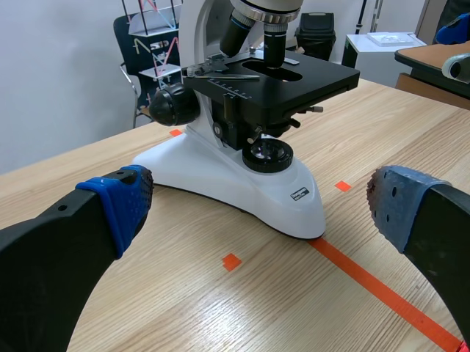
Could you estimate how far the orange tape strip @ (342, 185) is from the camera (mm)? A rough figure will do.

About 443 mm

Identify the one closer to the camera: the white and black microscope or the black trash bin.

The white and black microscope

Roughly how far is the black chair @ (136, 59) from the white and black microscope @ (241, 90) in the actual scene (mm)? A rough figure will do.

About 1145 mm

